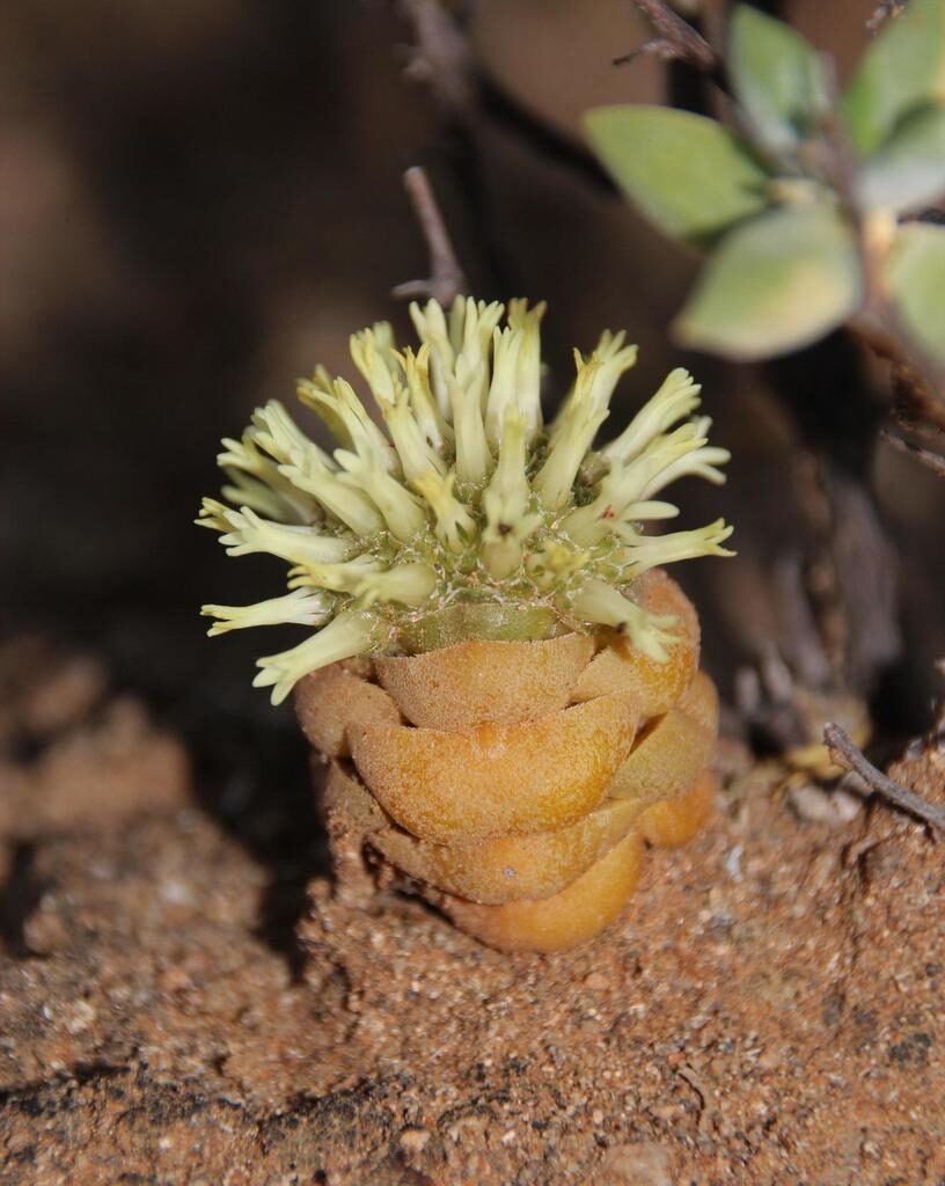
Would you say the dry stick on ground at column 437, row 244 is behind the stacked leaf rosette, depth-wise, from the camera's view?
yes
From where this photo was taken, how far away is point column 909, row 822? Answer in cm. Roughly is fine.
14 centimeters
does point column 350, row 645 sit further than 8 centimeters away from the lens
yes
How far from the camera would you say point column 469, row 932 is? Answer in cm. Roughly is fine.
14 centimeters
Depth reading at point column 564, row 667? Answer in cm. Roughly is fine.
13 centimeters
